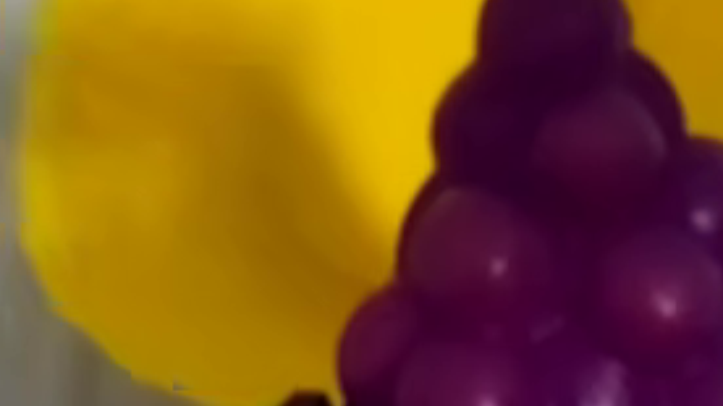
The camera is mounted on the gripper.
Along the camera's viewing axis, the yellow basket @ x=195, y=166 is 308 mm out.
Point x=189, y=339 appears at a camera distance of 226 mm.
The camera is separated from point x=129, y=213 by 254 mm.
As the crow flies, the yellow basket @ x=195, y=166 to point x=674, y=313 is 219 mm.
